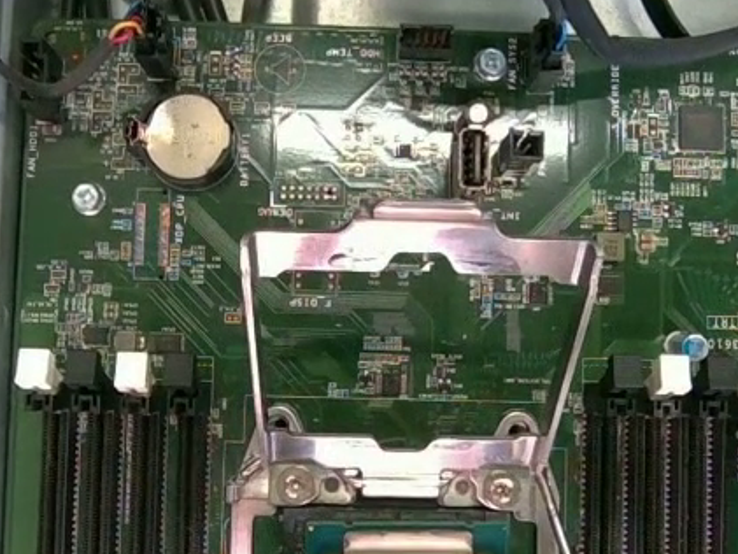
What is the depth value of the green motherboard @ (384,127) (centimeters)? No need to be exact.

17 centimeters from the camera.

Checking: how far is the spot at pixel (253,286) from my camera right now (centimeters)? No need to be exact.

Looks like 16 centimeters.

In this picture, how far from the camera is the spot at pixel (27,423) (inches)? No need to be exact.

About 6 inches.

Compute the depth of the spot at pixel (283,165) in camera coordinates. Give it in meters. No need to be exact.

Close to 0.17 meters.

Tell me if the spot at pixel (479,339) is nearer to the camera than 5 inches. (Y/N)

N.

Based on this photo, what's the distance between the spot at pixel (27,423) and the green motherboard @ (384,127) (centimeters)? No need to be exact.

Best guess: 11 centimeters.

